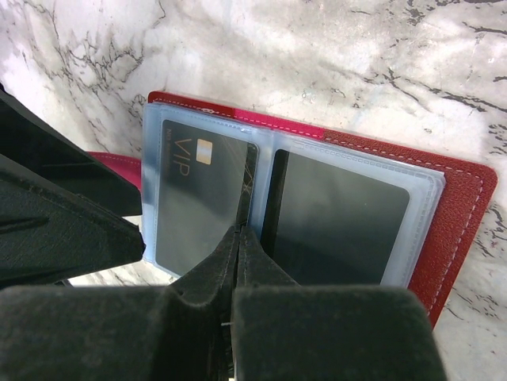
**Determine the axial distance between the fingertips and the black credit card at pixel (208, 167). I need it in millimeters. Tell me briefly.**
23 mm.

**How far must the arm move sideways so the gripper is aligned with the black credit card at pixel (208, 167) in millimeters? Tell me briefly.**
Roughly 16 mm left for the black credit card at pixel (208, 167).

